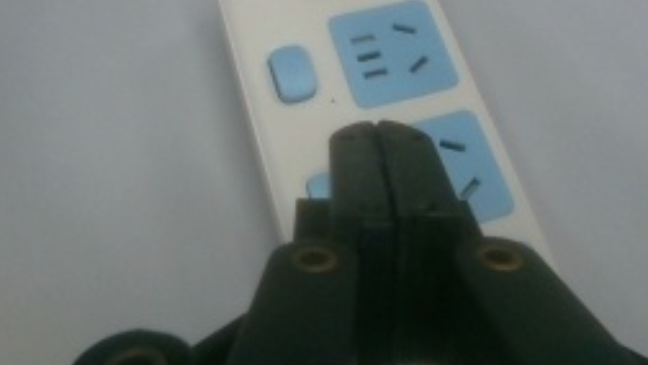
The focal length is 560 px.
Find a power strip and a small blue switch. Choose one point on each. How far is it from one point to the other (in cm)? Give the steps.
Power strip: at (348, 57), depth ≈ 17.5 cm
Small blue switch: at (291, 60), depth ≈ 17.1 cm
Gap in the image plane ≈ 1.7 cm
Depth gap = 17.5 - 17.1 = 0.4 cm
Total distance = sqrt(gap in the image plane^2 + depth gap^2) = sqrt(1.7^2 + 0.4^2) = 1.7 cm
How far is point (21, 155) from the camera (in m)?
0.186
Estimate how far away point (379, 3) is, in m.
0.184
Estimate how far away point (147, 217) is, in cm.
18.1
